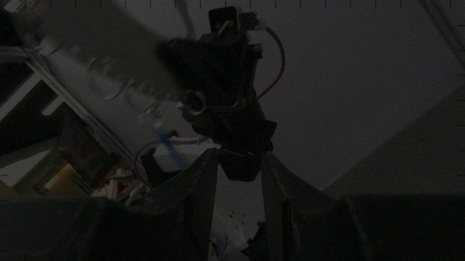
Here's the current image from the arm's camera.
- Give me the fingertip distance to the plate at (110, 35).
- Something like 105 mm.
